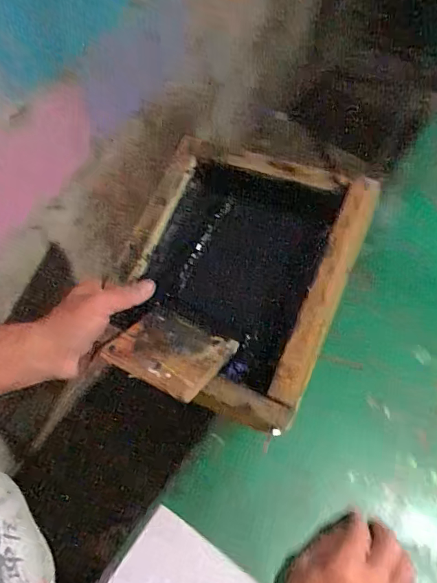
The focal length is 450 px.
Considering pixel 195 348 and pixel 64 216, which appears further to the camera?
pixel 64 216

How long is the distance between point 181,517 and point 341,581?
18.2 cm

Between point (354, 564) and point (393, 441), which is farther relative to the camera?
point (393, 441)

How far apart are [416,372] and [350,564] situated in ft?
0.899

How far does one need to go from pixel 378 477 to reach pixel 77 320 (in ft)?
1.319

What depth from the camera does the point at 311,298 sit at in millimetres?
429

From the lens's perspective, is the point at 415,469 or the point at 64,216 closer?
the point at 415,469

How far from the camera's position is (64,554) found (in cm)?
48.1

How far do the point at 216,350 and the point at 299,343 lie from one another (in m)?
0.083

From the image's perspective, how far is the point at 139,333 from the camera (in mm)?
463

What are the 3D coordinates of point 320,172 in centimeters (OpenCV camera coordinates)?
(10.7, -12.4, 47.5)

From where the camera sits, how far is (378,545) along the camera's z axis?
0.470 m

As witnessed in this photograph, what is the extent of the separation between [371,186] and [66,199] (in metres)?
0.675

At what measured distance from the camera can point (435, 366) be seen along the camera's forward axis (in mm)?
633

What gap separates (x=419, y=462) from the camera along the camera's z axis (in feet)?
1.867

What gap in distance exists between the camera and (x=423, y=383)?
615mm

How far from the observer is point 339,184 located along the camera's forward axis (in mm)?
468

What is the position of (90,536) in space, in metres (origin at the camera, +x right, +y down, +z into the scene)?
(-0.139, 0.266, 0.494)

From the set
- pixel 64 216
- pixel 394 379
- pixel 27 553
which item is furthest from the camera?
pixel 64 216

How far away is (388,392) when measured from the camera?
0.608 meters

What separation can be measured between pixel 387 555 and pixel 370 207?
35.1cm

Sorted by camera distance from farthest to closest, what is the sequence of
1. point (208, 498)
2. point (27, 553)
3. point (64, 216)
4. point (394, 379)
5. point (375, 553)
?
1. point (64, 216)
2. point (394, 379)
3. point (208, 498)
4. point (375, 553)
5. point (27, 553)

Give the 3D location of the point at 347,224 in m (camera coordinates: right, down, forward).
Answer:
(0.129, -0.067, 0.455)
